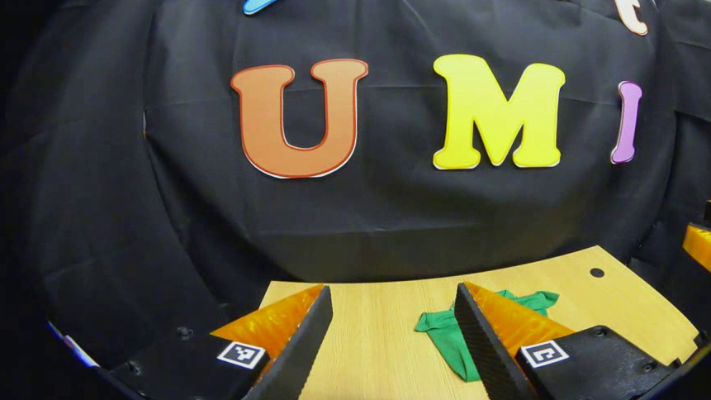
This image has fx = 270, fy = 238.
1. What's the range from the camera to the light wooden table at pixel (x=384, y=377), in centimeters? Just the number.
37.0
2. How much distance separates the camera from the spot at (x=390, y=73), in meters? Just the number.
0.448
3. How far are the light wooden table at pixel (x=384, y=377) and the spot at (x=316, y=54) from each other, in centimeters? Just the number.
69.1
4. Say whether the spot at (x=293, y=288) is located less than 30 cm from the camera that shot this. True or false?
false
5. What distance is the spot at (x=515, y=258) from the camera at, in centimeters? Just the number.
61.0
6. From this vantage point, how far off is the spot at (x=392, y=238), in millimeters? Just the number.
593
